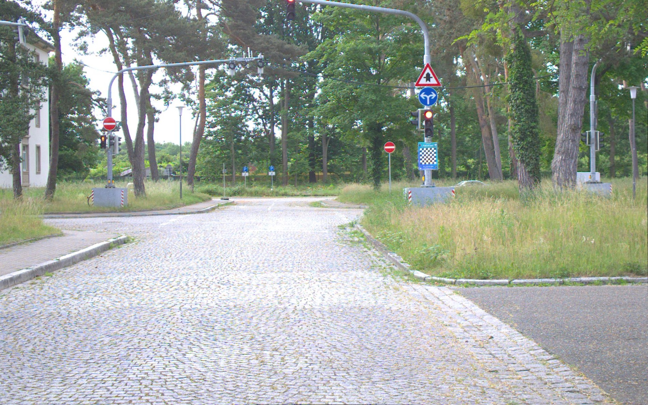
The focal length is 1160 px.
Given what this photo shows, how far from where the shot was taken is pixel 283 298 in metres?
14.1

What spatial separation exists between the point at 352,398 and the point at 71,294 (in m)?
8.04

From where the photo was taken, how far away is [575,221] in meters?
19.8

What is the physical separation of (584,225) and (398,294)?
5487 millimetres

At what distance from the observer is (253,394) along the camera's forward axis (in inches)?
315

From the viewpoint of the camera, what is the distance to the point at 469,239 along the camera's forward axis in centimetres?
1846

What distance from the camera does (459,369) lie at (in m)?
9.35

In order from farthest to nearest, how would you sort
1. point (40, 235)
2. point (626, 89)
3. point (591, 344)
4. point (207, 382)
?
point (626, 89) > point (40, 235) > point (591, 344) > point (207, 382)

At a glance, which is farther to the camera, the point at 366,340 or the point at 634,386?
the point at 366,340

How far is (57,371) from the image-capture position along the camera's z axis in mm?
8942

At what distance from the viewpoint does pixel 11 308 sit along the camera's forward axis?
45.3 feet

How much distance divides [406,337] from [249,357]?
2027 mm

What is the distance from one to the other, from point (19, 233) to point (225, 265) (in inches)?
314

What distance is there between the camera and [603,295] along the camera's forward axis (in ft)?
48.0

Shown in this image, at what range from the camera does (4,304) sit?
1424 centimetres

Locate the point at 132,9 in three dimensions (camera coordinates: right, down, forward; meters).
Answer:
(-9.80, -9.71, 59.97)

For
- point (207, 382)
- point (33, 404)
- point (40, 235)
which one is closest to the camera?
point (33, 404)

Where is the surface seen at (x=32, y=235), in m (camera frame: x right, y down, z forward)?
(-6.43, 0.81, 25.68)

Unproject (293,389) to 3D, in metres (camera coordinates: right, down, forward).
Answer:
(-0.20, 1.35, 8.24)

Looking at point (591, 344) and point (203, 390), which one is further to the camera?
point (591, 344)

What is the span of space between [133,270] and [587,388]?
11657 mm

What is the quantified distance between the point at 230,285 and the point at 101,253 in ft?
28.1

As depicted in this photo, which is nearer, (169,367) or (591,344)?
(169,367)
